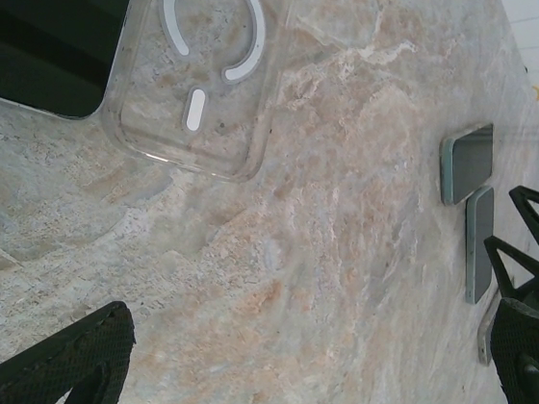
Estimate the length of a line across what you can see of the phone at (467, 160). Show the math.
Actual span ≈ 7.4 cm
Edges: (467, 130), (467, 196)
Apparent span = 196 − 130 = 66 px
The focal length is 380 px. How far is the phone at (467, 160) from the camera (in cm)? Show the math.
Distance from the camera = focal length × actual span / apparent span = 380 × 7.4 / 66 = 42.6 cm
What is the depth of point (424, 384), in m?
0.41
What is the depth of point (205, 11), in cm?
17.5
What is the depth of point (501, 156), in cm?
55.9
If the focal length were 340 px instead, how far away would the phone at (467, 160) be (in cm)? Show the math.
Distance from the camera = focal length × actual span / apparent span = 340 × 7.4 / 66 = 38.1 cm
